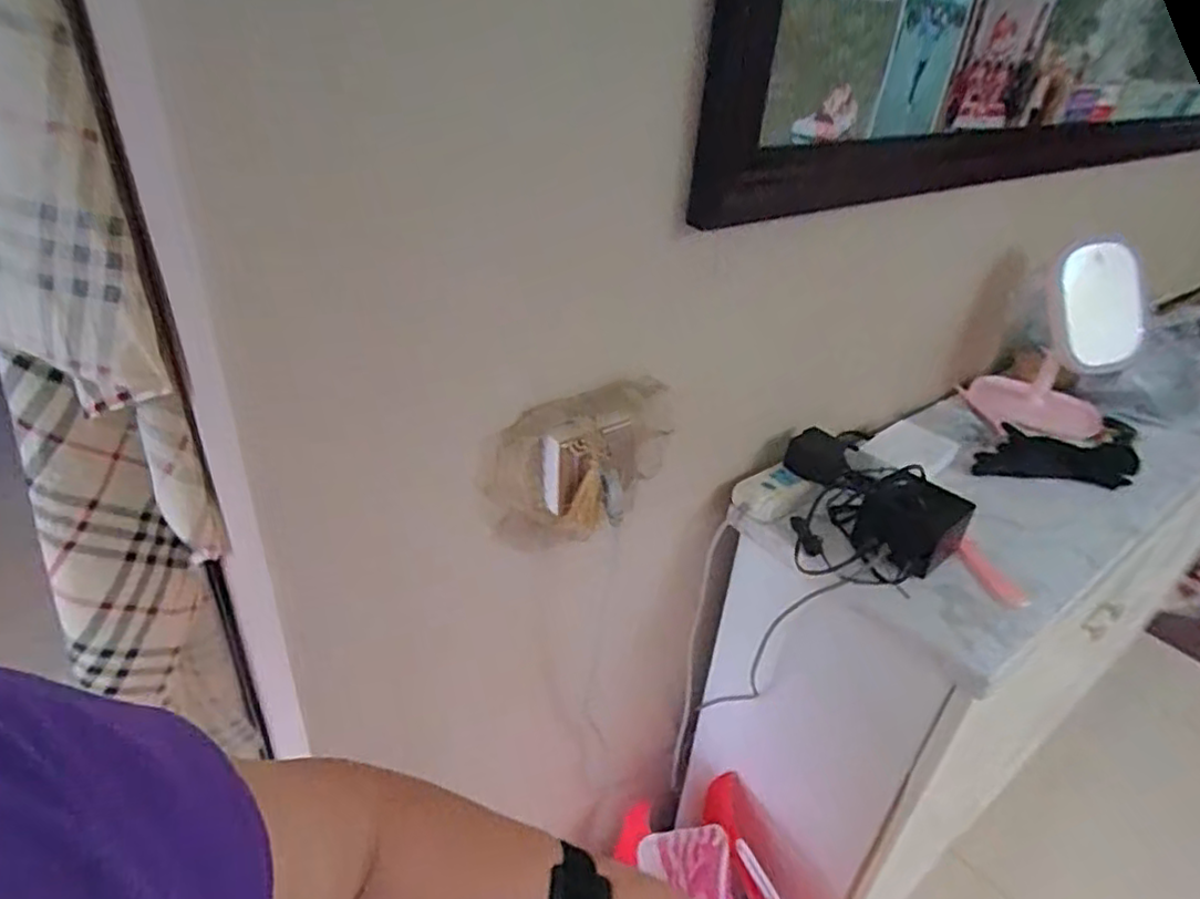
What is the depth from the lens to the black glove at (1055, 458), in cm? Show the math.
Edge pixels: (973, 454), (1138, 471)
Real size across the view ≈ 22.7 cm
Size in pixels = √((1138 − 973)² + (471 − 454)²) = 166 px
Focal length ≈ 710 px
Distance from the camera = focal length × real size ÷ size in pixels = 710 × 22.7 ÷ 166 = 97.1 cm
